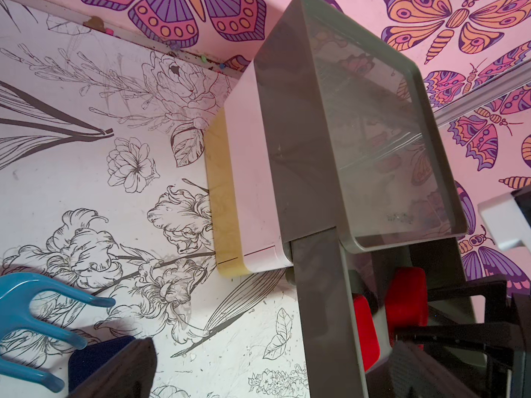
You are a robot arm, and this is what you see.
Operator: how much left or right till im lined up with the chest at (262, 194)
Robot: left by 12 mm
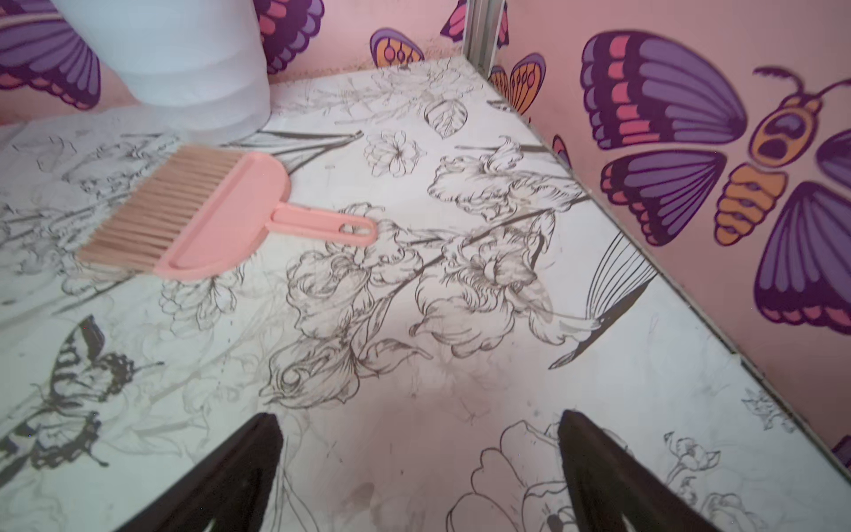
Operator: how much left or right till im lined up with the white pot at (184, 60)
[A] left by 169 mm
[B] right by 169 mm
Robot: A
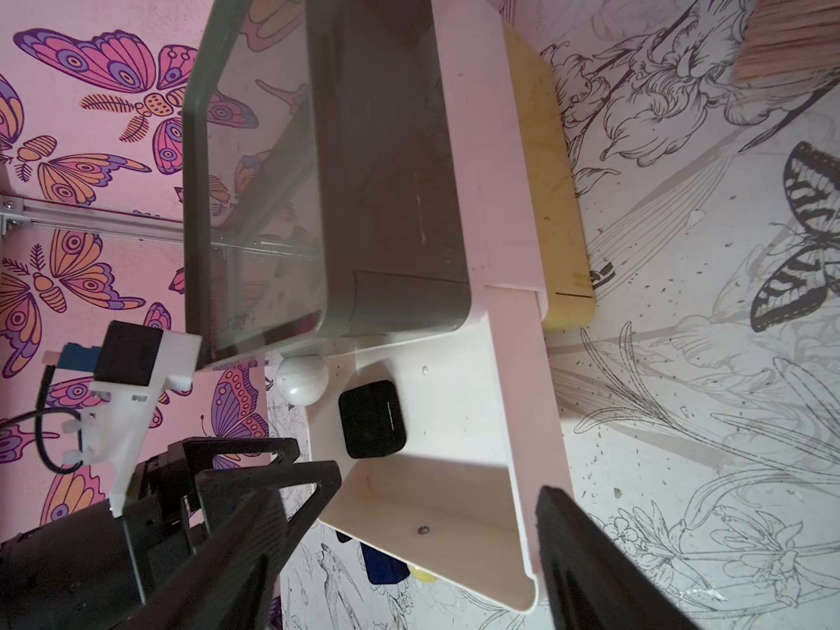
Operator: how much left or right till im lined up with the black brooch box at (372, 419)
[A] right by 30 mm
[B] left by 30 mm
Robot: B
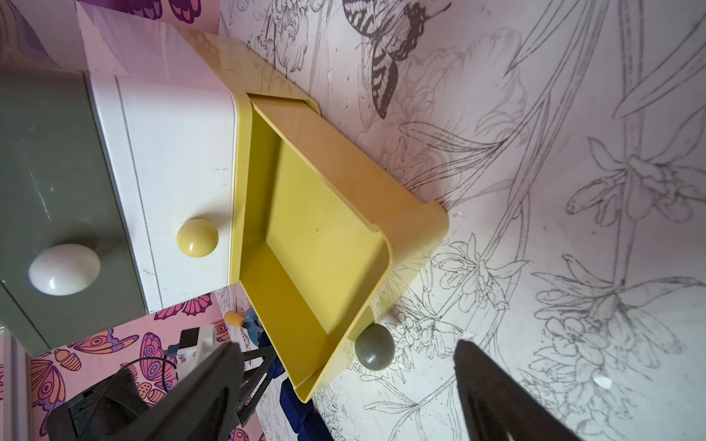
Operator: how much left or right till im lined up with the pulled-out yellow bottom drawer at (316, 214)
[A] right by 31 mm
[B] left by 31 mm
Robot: B
